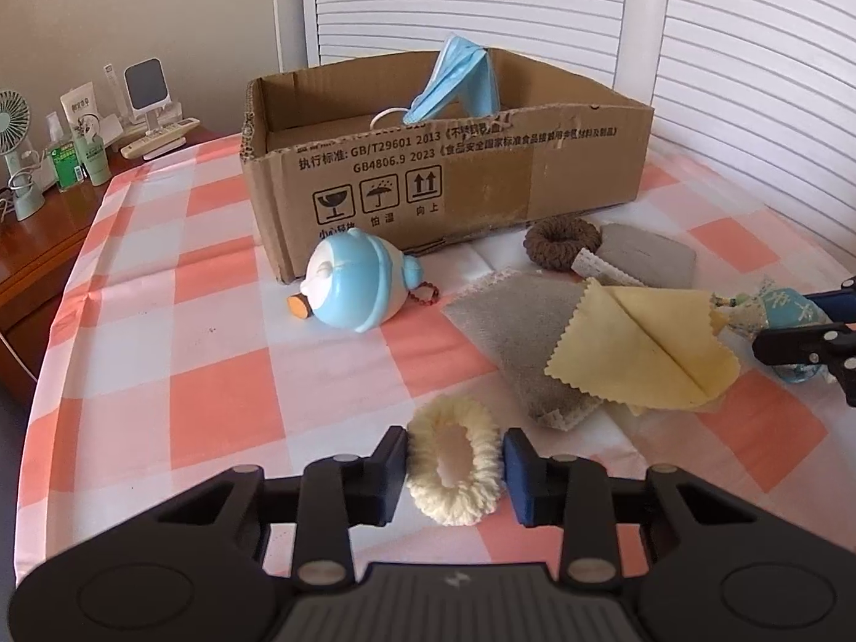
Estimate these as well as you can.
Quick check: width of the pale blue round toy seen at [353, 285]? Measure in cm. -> Something like 4.7 cm.
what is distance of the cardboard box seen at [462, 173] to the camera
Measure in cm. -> I'd say 24.0 cm.
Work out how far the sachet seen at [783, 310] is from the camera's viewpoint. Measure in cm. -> I'd say 18.9 cm.
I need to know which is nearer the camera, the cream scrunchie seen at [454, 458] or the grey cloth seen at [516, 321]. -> Closer: the cream scrunchie
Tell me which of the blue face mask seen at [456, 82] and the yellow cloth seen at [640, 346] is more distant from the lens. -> The more distant is the blue face mask.
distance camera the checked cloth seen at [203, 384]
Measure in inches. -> The depth is 7.7 in.
